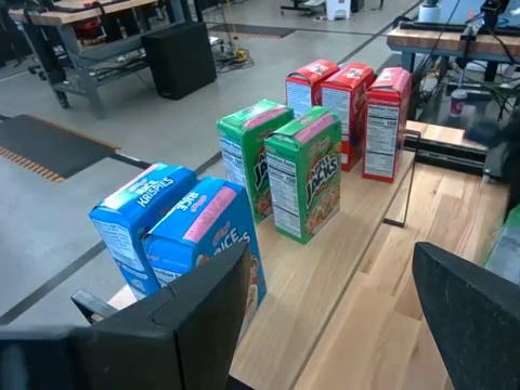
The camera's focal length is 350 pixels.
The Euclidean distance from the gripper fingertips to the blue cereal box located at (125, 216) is 18.5 centimeters.
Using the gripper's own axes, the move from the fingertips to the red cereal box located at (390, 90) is 8.4 centimeters to the right, 3.5 centimeters up and 31.0 centimeters forward.
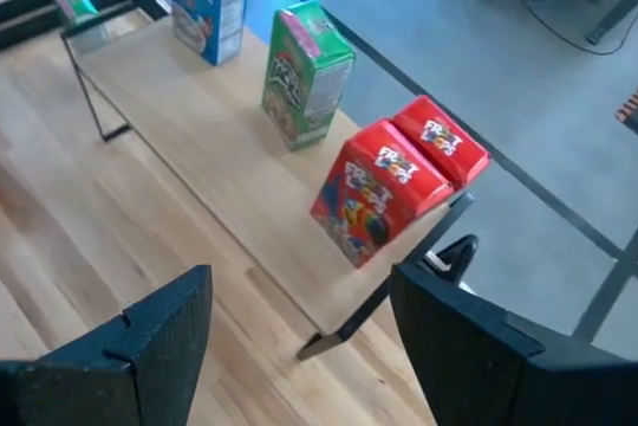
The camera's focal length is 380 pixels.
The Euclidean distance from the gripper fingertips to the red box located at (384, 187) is 18.1 centimeters.
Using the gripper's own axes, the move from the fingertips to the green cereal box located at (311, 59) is 2.2 centimeters to the right, 6.4 centimeters up and 23.6 centimeters forward.
